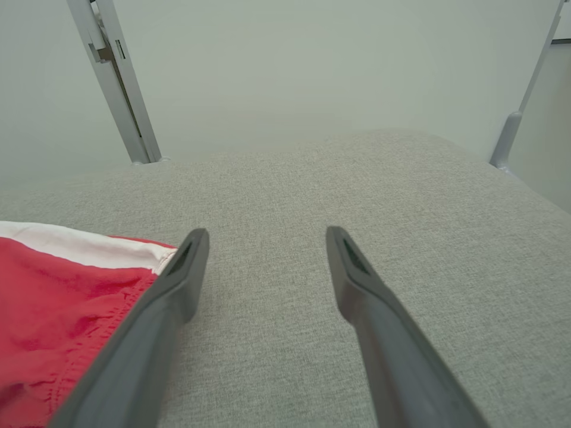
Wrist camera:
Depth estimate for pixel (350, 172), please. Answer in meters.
It's roughly 0.357 m from the lens.

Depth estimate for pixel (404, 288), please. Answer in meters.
It's roughly 0.224 m from the lens.

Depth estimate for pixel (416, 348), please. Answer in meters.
It's roughly 0.066 m from the lens.

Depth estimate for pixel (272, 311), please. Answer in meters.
It's roughly 0.209 m from the lens.

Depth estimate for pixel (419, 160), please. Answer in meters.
It's roughly 0.383 m from the lens.

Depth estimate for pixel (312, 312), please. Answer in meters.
It's roughly 0.209 m from the lens.

